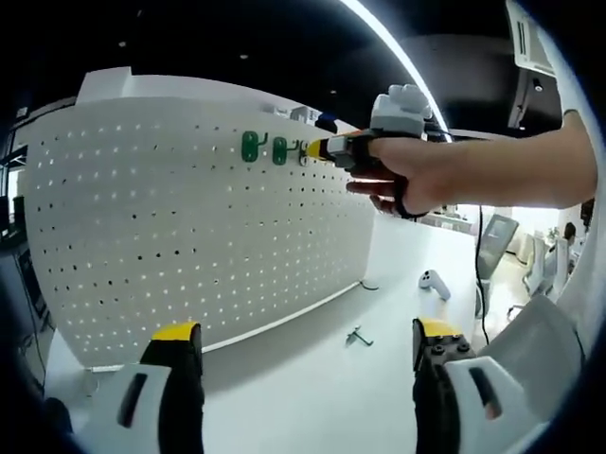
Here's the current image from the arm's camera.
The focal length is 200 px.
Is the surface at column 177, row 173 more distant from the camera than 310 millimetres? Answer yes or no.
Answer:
no
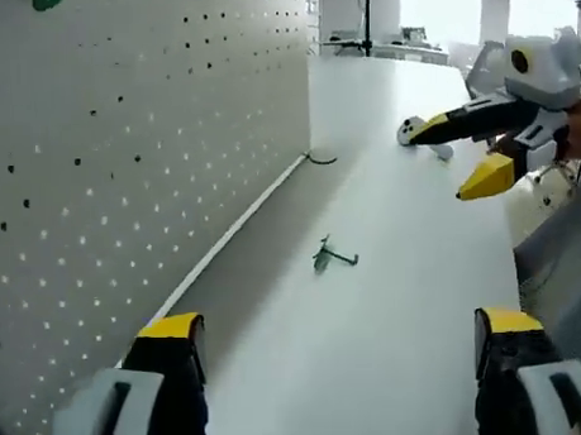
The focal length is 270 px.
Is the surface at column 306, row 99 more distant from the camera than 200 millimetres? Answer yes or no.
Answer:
yes
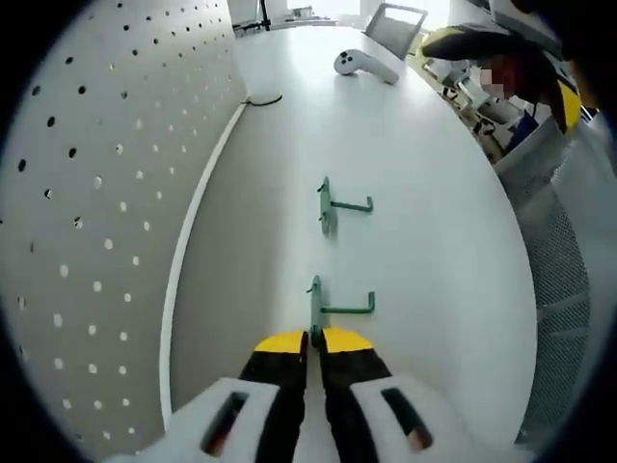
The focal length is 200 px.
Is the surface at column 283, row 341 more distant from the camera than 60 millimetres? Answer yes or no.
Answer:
yes
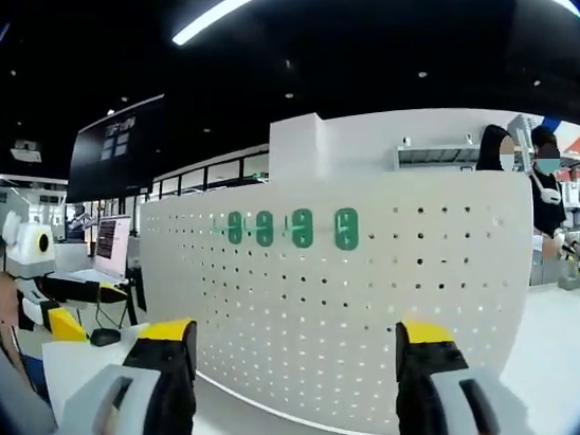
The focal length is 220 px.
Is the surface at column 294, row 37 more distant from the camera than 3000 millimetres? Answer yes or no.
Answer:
no
